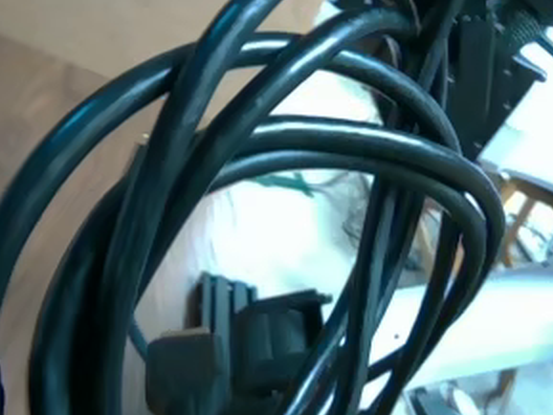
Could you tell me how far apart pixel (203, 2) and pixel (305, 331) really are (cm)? Looks like 58.3cm.
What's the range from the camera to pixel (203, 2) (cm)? The camera is 84.9cm from pixel (203, 2).
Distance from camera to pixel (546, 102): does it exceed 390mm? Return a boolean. False
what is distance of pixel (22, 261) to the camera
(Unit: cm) Roughly 56.9cm from the viewpoint.
